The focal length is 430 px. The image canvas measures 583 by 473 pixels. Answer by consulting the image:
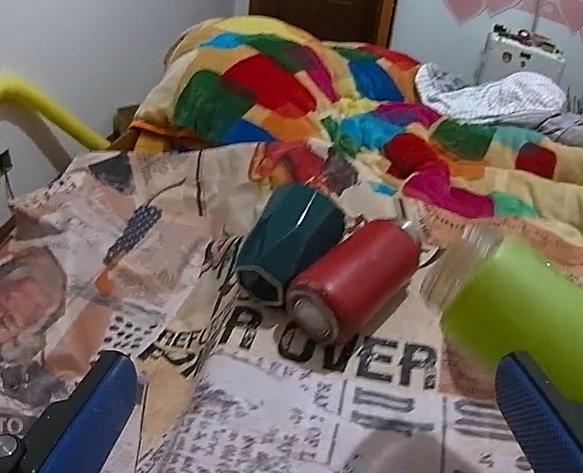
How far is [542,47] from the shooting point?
1552 millimetres

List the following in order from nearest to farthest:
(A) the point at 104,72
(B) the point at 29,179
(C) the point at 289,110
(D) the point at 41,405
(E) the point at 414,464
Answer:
(E) the point at 414,464
(D) the point at 41,405
(C) the point at 289,110
(B) the point at 29,179
(A) the point at 104,72

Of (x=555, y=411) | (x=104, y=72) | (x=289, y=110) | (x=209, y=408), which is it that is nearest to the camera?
(x=555, y=411)

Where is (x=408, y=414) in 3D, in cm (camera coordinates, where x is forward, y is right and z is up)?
(27.7, 8.1, -12.6)

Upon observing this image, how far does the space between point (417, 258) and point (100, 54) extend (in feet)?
5.139

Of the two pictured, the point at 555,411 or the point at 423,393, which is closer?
the point at 555,411

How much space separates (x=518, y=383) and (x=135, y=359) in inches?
14.86

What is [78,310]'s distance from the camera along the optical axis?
403 millimetres

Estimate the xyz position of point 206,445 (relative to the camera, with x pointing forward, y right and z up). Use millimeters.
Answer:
(255, -57, -137)

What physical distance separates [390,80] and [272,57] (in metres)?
0.359

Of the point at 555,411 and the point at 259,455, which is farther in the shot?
the point at 259,455

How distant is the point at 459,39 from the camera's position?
189.6 cm

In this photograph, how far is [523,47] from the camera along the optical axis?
5.048ft

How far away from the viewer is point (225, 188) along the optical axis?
634 millimetres

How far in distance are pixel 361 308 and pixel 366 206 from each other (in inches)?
11.28

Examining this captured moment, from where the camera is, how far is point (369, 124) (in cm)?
84.5

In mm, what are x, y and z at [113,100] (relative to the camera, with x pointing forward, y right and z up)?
(1634, -749, 565)

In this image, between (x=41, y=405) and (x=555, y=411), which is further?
(x=41, y=405)

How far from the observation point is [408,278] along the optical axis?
352 millimetres

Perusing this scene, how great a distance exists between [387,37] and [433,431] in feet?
6.875

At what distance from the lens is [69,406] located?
82 mm

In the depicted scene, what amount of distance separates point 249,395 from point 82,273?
25.8 centimetres

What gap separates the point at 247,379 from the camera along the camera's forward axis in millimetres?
299
